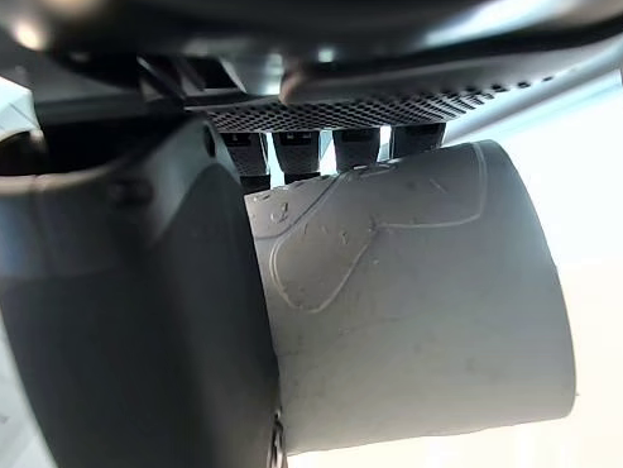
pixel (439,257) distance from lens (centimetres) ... 9
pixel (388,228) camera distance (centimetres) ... 9
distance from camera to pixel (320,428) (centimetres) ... 9
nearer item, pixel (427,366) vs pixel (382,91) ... pixel (382,91)
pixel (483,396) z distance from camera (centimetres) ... 8
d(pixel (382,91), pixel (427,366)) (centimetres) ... 6
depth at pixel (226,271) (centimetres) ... 7
